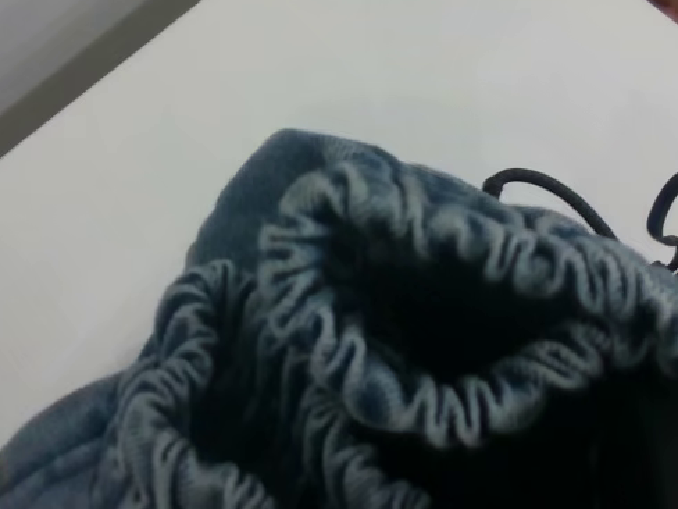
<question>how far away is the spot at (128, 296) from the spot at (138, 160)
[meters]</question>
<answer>0.077 meters</answer>
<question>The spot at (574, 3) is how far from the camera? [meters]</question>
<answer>0.572 meters</answer>
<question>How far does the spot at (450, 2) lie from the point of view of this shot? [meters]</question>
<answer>0.543 meters</answer>
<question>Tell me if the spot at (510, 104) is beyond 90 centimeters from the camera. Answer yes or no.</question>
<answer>No</answer>
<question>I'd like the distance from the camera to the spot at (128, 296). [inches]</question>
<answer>15.3 inches</answer>
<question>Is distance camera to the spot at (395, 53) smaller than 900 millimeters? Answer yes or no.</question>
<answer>Yes</answer>
